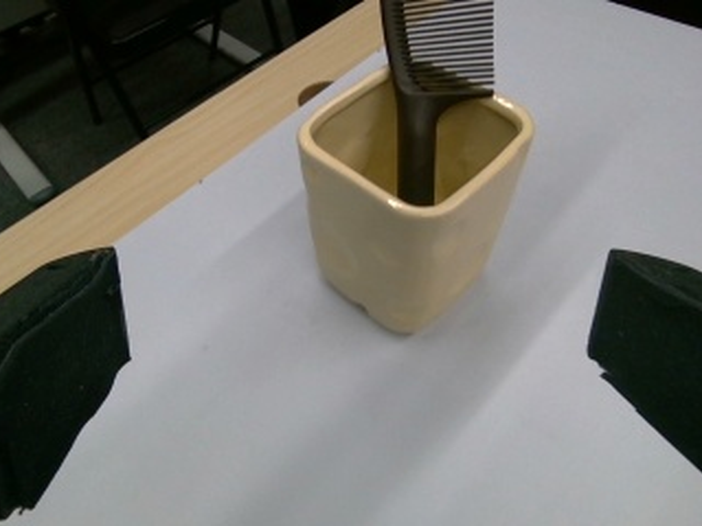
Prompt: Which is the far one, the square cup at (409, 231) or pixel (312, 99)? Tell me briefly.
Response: That would be pixel (312, 99).

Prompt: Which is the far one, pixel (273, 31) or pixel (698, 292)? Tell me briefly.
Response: That would be pixel (273, 31).

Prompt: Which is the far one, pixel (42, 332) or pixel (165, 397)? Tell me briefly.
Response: That would be pixel (165, 397).

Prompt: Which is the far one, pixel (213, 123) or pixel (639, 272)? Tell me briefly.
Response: That would be pixel (213, 123).

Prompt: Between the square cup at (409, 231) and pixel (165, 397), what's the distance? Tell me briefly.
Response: Somewhere around 16.4cm.

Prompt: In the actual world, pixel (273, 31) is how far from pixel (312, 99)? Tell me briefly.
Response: About 95.4cm.

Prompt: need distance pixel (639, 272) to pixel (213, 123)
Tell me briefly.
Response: approx 39.6cm

